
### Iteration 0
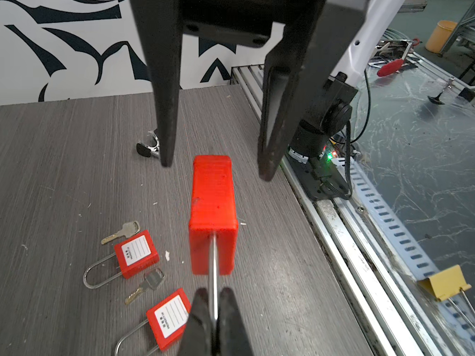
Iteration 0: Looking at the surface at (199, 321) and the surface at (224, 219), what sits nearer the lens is the surface at (199, 321).
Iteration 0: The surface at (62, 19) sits 43.7 cm from the camera.

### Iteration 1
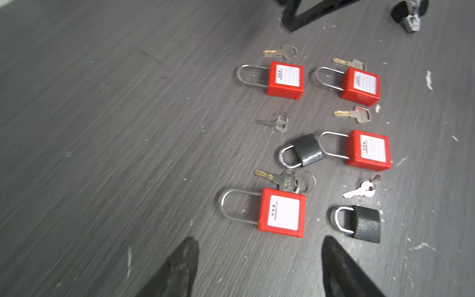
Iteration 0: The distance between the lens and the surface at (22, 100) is 51.7 cm.
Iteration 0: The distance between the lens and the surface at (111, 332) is 25.6 cm.
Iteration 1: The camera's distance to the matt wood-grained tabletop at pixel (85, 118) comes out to 24.9 cm.
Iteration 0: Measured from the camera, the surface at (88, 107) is 48.1 cm away.
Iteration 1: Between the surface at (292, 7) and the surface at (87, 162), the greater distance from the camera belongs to the surface at (87, 162).
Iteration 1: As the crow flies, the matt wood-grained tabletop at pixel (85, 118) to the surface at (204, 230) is 18.2 cm.
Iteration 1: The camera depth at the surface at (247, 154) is 24.1 cm.
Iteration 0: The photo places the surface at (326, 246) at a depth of 35.8 cm.
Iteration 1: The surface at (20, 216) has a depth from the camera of 21.9 cm.
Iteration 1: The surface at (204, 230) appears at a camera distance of 21.7 cm.
